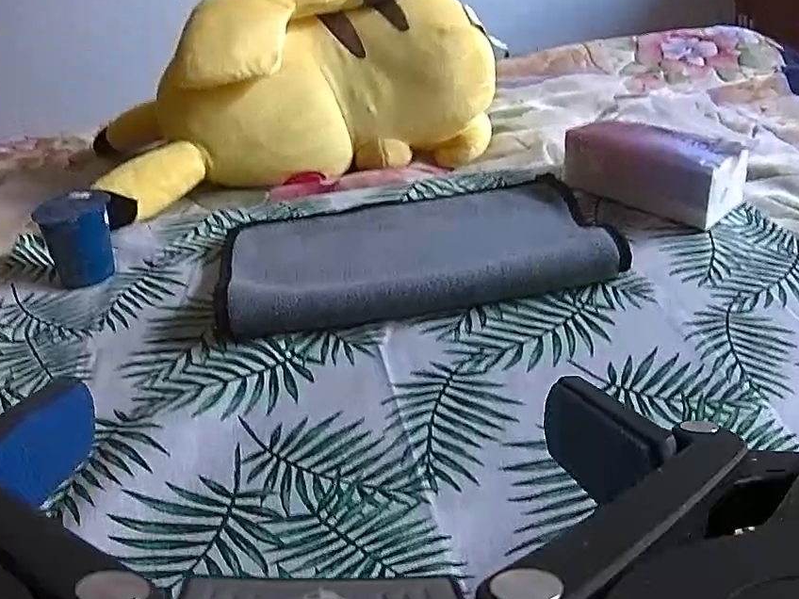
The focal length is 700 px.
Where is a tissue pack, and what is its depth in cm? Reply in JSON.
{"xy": [658, 168], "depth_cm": 52.5}
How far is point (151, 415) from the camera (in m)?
0.38
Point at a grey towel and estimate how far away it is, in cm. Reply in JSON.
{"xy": [417, 262], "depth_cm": 48.8}
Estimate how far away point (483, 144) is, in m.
0.77
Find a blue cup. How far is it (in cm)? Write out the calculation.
Location: (78, 238)
Endpoints: (71, 192), (77, 288)
Apparent span = √((77 - 71)² + (288 - 192)²) = 96 px
Real span ≈ 7.8 cm
Distance = focal length · real span / apparent span = 700 · 7.8 / 96 = 56.9 cm
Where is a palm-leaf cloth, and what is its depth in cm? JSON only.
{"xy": [337, 436], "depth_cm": 35.8}
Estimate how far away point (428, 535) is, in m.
0.29
